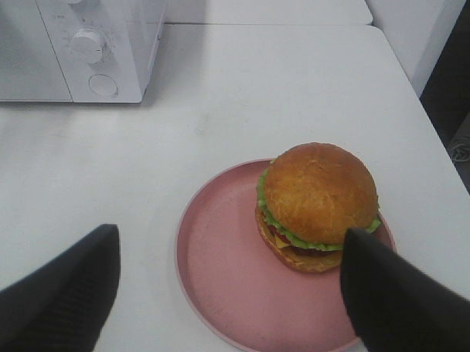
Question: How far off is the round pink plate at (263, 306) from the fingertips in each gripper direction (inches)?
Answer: Seen from the gripper's frame, the fingertips reach the round pink plate by moving 1.2 in to the right, 7.0 in down and 6.8 in forward.

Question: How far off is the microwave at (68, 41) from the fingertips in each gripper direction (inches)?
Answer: Seen from the gripper's frame, the fingertips reach the microwave by moving 7.3 in to the left, 1.3 in up and 14.7 in forward.

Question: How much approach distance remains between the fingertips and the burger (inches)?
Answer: The approach depth from the fingertips to the burger is about 7.3 in.

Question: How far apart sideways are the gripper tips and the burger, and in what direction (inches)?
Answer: To be in line with the burger, the fingertips should slide 2.8 in to the right.

